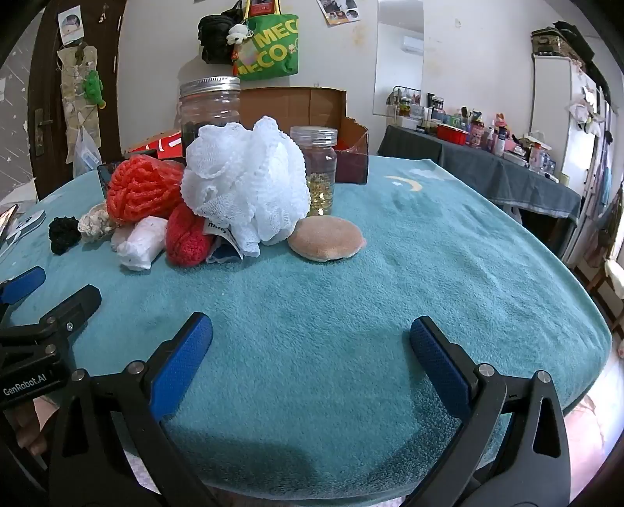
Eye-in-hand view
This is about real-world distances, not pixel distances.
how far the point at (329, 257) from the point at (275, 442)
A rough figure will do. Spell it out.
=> eleven centimetres
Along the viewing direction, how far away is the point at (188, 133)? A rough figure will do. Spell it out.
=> seventeen centimetres
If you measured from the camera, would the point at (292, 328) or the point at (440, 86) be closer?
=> the point at (292, 328)
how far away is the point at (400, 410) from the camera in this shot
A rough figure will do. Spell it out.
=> seven centimetres
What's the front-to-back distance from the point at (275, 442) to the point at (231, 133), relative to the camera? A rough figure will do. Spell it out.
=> six centimetres
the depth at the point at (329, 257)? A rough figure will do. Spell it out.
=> fifteen centimetres
